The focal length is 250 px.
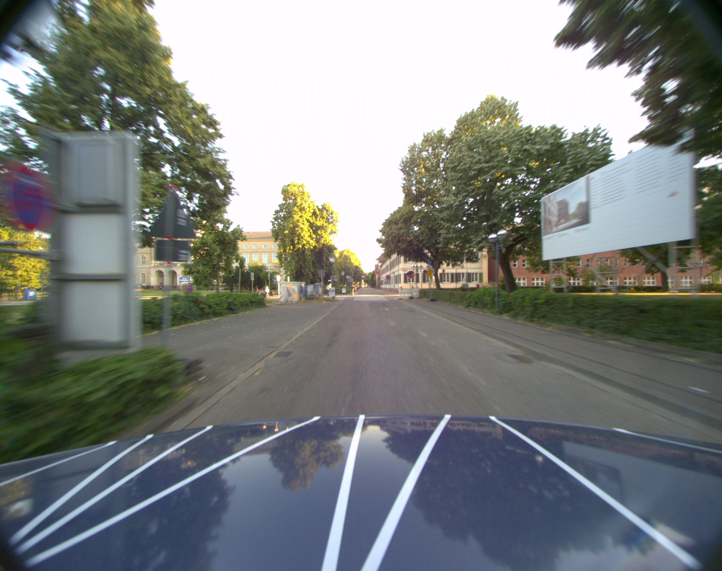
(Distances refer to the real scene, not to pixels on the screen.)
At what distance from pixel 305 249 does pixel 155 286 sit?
1809 inches

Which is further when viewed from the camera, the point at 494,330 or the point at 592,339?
the point at 494,330

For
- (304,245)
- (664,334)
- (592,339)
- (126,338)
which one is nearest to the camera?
(126,338)

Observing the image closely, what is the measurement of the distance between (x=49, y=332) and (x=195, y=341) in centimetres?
484

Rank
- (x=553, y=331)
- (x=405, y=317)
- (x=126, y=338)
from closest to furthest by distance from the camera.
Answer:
1. (x=126, y=338)
2. (x=553, y=331)
3. (x=405, y=317)

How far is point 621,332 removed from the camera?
6.11m

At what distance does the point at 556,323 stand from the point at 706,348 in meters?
3.62

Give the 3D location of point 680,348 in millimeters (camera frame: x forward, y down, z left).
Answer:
(4994, 1177, -6271)

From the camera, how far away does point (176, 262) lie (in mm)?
3718

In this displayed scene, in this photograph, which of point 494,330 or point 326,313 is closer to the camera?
point 494,330

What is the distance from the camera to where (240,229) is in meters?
25.7

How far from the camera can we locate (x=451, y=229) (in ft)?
51.3

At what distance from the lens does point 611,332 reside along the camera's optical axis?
21.0 feet

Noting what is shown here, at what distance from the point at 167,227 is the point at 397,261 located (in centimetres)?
4573

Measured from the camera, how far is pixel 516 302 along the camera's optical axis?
33.6ft

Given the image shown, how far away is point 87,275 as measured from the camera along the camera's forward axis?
2.90m

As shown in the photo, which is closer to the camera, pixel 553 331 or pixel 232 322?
pixel 553 331

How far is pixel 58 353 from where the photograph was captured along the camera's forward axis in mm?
2901

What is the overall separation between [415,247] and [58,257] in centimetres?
2335

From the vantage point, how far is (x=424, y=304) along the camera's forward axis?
65.8ft

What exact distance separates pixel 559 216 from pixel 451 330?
19.5 ft

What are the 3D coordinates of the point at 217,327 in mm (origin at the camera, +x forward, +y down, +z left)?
(9873, 1506, 5638)

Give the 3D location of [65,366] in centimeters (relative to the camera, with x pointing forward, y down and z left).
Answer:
(290, 89, 340)
